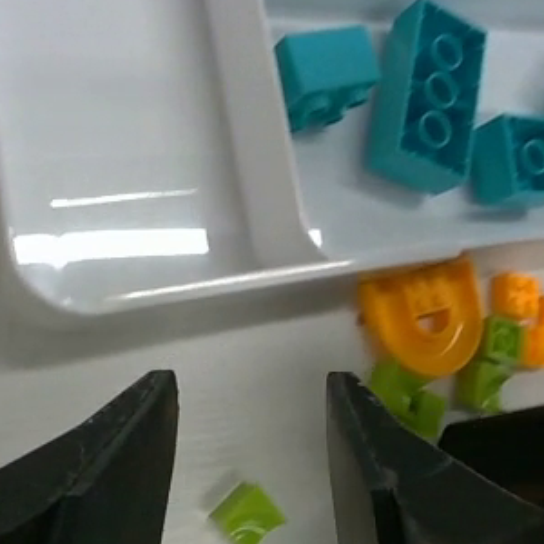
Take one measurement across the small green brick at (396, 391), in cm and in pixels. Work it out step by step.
Real span ≈ 3.3 cm
Edge pixels: (369, 375), (443, 419)
Span in the image = √((443 - 369)² + (419 - 375)²) = 86 px
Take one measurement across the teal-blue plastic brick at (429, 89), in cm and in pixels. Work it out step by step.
Real span ≈ 6.8 cm
Edge pixels: (412, 189), (443, 10)
Span in the image = √((443 - 412)² + (189 - 10)²) = 182 px
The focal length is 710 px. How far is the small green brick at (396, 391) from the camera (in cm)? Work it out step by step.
Depth = focal length · real span / span in the image = 710 · 3.3 / 86 = 27.2 cm
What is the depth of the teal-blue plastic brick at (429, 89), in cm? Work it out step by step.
Depth = focal length · real span / span in the image = 710 · 6.8 / 182 = 26.5 cm
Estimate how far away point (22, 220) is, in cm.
21.0
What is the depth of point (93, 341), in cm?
21.6
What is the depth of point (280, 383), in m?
0.241
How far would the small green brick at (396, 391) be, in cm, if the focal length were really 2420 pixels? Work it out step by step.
Depth = focal length · real span / span in the image = 2420 · 3.3 / 86 = 92.9 cm
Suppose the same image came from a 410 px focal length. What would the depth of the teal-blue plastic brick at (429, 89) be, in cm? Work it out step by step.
Depth = focal length · real span / span in the image = 410 · 6.8 / 182 = 15.3 cm
